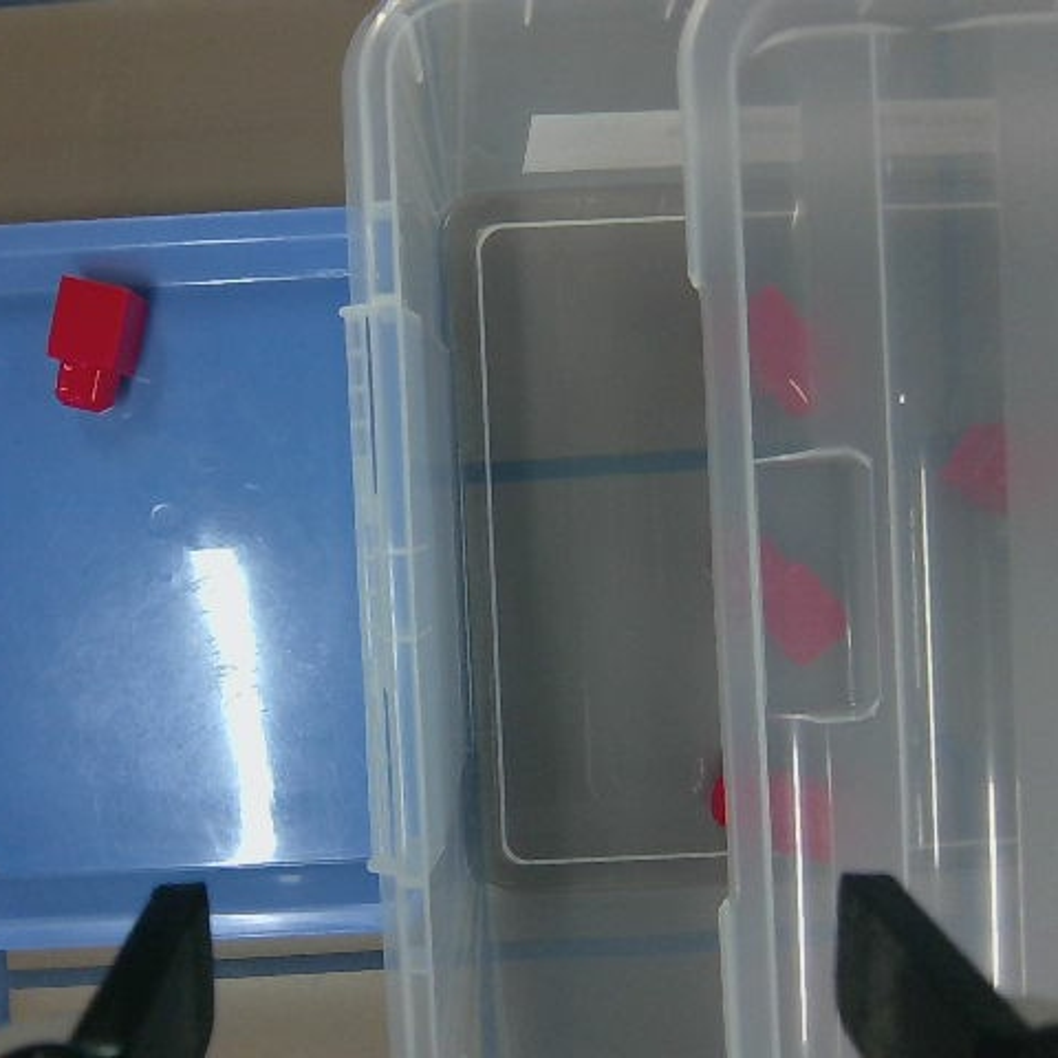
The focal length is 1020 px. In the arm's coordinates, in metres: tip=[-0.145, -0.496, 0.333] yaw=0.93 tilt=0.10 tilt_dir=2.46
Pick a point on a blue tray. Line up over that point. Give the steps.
Blue tray: pixel (115, 594)
Going straight down, the gripper lands at: (467, 642)
Gap right in the image: about -0.170 m
Gap up in the image: about 0.027 m
Image right, in the arm's axes = (cos(yaw), sin(yaw)) = (cos(0.93), sin(0.93)) = (0.598, 0.802)
Image up, in the arm's axes = (-sin(yaw), cos(yaw)) = (-0.802, 0.598)
Move = gap right * image right + gap up * image up = -0.170 * (0.598, 0.802) + 0.027 * (-0.802, 0.598) = (-0.123, -0.120) m
Goal = tip + move = (-0.145, -0.496) + (-0.123, -0.120) = (-0.268, -0.616) m
Distance to move = sqrt((-0.123)^2 + (-0.120)^2) = 0.172 m
Already lined up (within 0.02 m)? 0.172 >= 0.02, so no
